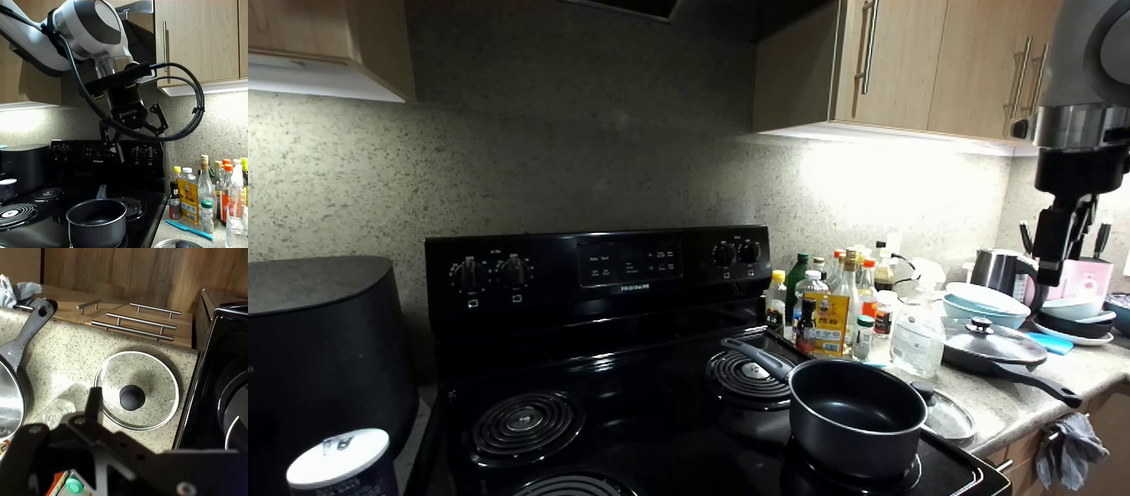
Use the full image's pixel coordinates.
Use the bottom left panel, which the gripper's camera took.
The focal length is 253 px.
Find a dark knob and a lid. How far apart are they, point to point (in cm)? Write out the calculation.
Dark knob: at (132, 398), depth ≈ 50.5 cm
Lid: at (157, 386), depth ≈ 54.2 cm
Offset across the image ≈ 5.9 cm
Depth offset = 54.2 - 50.5 = 3.7 cm
Distance = √(offset across the image² + depth offset²) = √(5.9² + 3.7²) = 7.0 cm
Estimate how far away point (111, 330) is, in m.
0.60
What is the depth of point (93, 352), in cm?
55.6
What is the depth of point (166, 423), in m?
0.57
